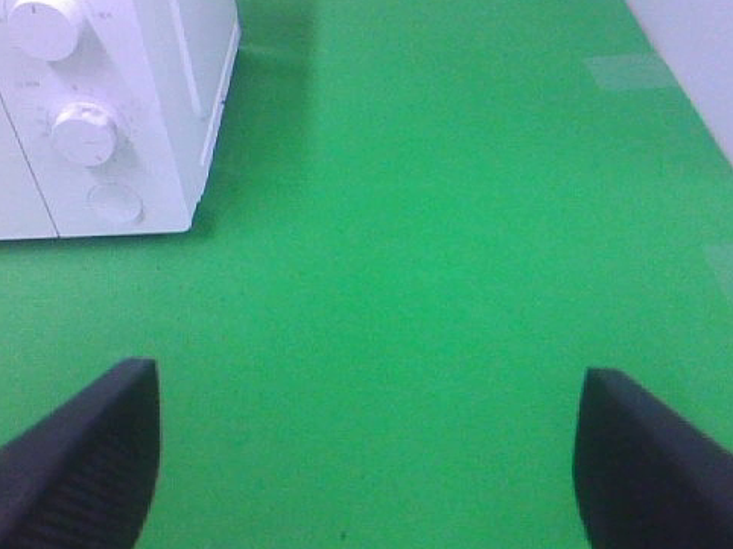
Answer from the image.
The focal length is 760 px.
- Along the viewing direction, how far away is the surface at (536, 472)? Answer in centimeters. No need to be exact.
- 42 cm
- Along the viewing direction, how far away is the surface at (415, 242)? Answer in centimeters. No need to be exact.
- 54 cm
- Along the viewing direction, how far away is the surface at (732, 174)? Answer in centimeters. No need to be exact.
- 57 cm
